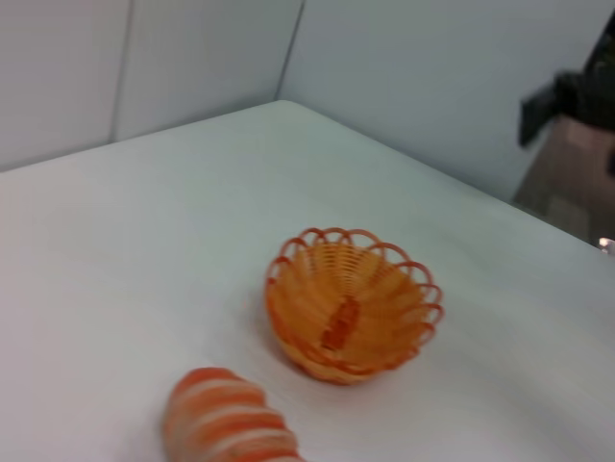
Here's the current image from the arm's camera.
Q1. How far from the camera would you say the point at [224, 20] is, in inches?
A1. about 27.2in

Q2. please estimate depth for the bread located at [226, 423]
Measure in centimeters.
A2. about 28.7cm

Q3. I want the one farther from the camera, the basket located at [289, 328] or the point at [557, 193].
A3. the point at [557, 193]

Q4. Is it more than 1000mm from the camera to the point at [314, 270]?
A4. no

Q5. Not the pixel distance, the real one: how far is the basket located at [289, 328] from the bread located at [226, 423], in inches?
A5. about 4.5in

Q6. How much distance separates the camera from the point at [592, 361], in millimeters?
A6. about 540mm

